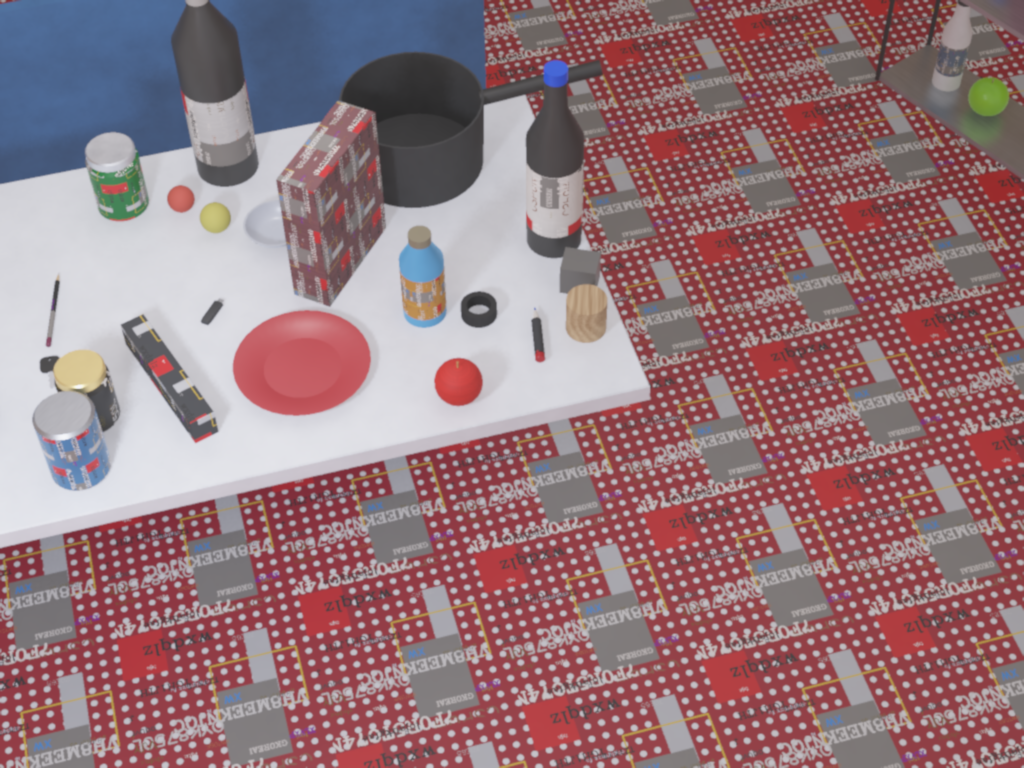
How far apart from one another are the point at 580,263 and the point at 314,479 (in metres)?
0.999

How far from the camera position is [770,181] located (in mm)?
3607

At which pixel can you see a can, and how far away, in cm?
[71, 440], 205.7 cm

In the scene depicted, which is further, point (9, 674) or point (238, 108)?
point (9, 674)

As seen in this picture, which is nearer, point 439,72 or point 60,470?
point 60,470

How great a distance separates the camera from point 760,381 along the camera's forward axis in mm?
3269

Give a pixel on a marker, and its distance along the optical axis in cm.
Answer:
(538, 337), 226.7 cm

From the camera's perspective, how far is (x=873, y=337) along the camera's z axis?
333.5cm

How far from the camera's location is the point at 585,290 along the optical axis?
2.262 m

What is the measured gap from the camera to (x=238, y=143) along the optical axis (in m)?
2.419

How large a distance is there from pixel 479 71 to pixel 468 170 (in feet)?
1.686

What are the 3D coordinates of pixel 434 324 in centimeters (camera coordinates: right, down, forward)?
(-10.2, -7.8, 229.7)

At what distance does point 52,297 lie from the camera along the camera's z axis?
7.654ft

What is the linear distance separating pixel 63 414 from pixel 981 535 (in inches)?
66.06

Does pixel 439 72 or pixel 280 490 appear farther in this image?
pixel 280 490

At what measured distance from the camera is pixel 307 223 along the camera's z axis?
2.210m

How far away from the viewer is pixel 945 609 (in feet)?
9.675

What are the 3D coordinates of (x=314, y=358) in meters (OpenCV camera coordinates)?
(-0.255, -0.033, 2.261)

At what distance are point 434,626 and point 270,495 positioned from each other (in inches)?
15.96
